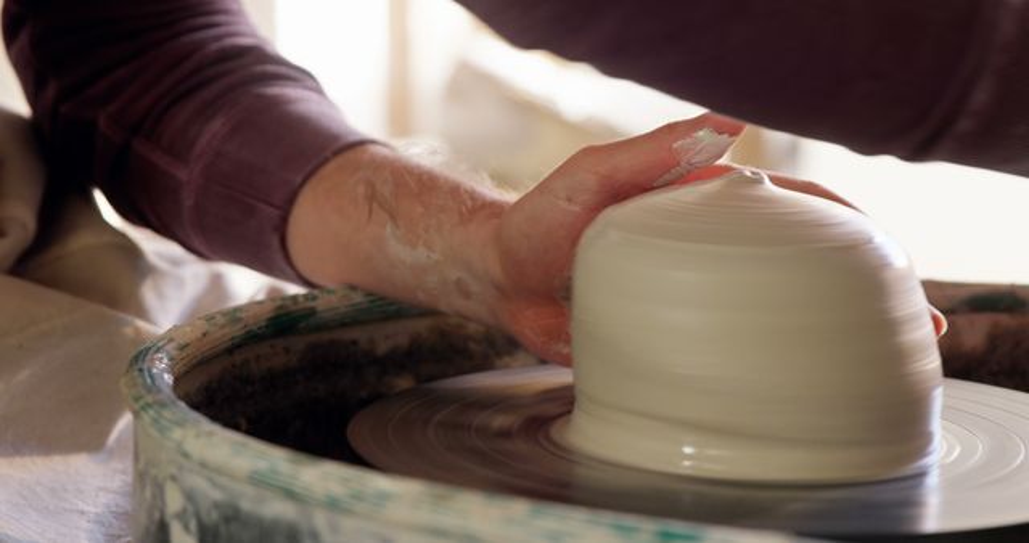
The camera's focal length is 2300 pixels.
Question: Estimate the white clay dome's real width, not how big it looks in the image.
Answer: 0.160m

Question: What distance is the white clay dome from the camera at?
Answer: 0.957m

